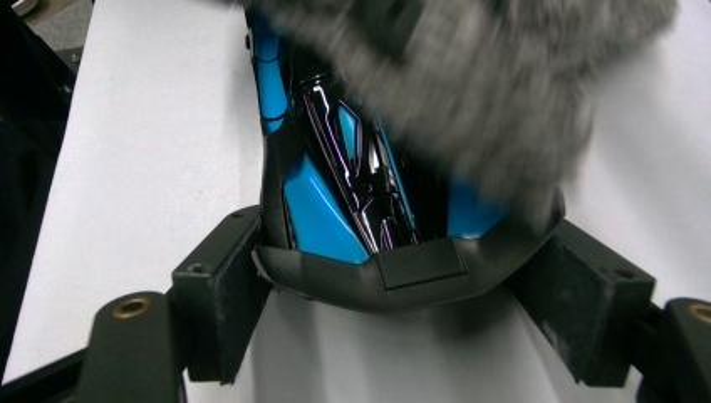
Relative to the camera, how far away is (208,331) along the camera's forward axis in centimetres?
6.3

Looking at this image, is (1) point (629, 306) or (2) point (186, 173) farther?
(2) point (186, 173)

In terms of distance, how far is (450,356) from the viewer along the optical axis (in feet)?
0.308

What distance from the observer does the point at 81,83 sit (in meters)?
0.151

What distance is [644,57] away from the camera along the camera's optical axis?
0.143 metres

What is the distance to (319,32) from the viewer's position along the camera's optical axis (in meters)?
0.074

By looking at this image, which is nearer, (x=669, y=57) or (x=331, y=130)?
(x=331, y=130)

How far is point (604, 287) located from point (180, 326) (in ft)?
0.236

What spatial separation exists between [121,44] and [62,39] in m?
1.536

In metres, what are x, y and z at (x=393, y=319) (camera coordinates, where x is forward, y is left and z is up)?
(0.099, -0.011, -0.032)

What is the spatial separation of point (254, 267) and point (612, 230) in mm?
104

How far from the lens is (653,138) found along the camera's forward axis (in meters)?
0.124

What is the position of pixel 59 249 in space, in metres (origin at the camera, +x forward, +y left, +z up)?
(0.114, 0.093, -0.015)

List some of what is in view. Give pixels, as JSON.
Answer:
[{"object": "blue-and-black glasses", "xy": [342, 187]}]

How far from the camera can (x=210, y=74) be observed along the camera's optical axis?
0.150m

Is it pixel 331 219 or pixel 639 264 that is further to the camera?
pixel 639 264

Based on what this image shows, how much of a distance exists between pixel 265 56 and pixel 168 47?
0.295 feet

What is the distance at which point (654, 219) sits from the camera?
0.110m
